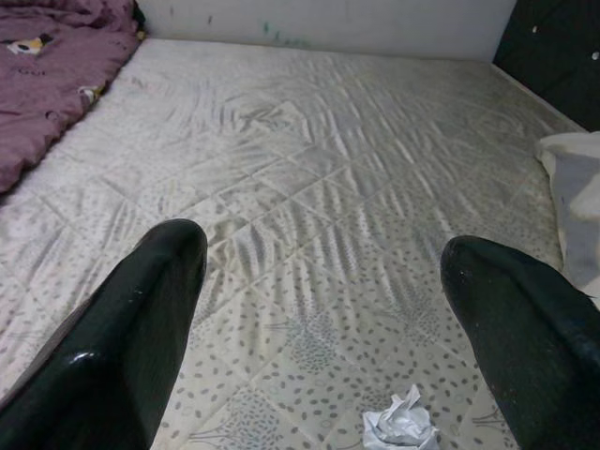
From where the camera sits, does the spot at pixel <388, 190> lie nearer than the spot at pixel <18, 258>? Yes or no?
No
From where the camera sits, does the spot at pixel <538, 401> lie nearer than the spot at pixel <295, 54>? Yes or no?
Yes
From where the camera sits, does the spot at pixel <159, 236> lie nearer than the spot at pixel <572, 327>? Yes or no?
No
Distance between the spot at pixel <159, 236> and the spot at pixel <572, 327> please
Approx. 8.0 centimetres
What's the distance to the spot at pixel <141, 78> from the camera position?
Approx. 97.3 centimetres
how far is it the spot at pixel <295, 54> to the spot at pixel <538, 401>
Approx. 129.3 centimetres
